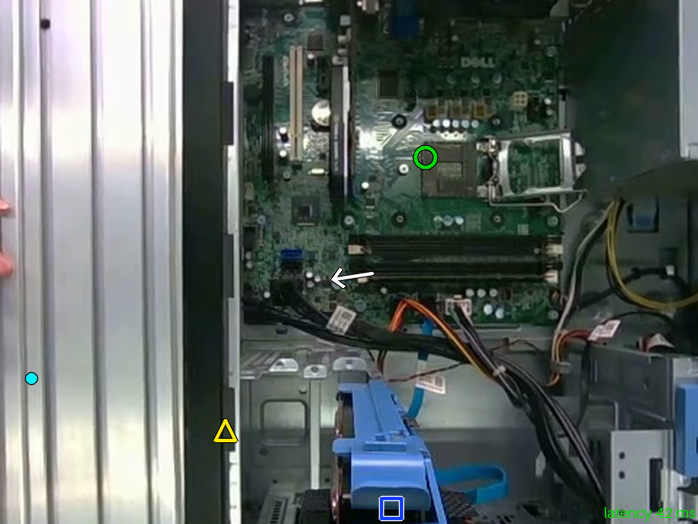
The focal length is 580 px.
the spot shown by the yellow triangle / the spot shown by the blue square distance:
177 millimeters
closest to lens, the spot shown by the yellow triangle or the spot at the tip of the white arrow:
the spot shown by the yellow triangle
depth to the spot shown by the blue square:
123 millimeters
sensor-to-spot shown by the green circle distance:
450 millimeters
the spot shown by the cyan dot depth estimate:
449 millimeters
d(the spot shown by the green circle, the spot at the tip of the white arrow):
118 millimeters
